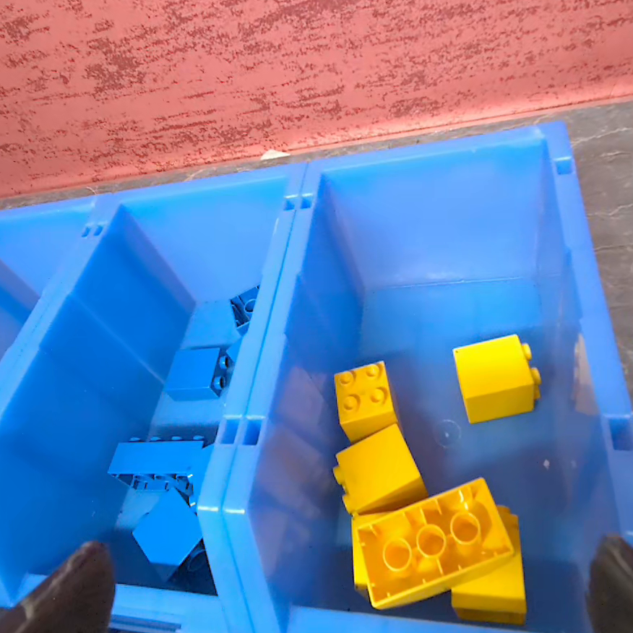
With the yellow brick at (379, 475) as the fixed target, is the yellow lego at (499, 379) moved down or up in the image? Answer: down
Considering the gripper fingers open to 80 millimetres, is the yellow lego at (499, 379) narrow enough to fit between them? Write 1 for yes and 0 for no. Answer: 1
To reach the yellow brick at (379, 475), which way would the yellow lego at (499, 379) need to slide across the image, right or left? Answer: left
